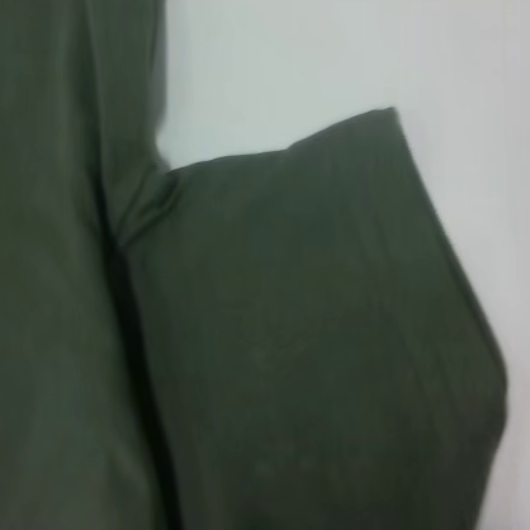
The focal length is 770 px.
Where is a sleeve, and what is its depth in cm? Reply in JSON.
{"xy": [307, 326], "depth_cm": 22.5}
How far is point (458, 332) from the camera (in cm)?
20.7
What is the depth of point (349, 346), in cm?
21.7
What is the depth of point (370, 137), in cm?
23.9
